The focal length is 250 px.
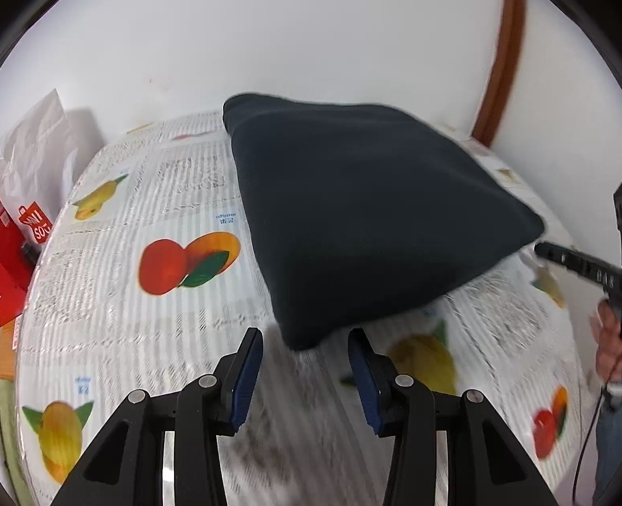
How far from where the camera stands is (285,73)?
0.382 meters

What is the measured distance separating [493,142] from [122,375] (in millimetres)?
935

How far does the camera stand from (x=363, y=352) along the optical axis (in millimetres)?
91

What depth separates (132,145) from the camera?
0.935ft

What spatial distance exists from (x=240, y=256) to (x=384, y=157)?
134mm

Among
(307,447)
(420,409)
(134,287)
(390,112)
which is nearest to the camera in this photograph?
(420,409)

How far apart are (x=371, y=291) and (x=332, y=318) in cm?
2.4

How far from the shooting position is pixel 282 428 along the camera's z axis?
100mm

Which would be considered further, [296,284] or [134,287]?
[134,287]

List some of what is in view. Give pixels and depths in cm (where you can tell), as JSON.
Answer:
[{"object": "dark navy folded garment", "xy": [369, 218], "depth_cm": 13.7}, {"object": "red box", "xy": [5, 266]}, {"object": "fruit-print cloth", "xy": [149, 202], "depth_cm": 20.0}, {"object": "white wall", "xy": [309, 46]}]

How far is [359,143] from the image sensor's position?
0.634 ft

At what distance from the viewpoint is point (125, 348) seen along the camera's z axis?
4.44 inches

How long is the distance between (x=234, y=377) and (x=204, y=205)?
6.71 inches

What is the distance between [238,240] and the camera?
180 millimetres

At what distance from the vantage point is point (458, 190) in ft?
0.552

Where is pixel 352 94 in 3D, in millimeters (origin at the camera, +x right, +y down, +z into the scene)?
(91, -348, 453)

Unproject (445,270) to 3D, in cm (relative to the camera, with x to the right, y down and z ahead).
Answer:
(8.0, 0.9, 13.1)

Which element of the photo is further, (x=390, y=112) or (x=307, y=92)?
(x=307, y=92)
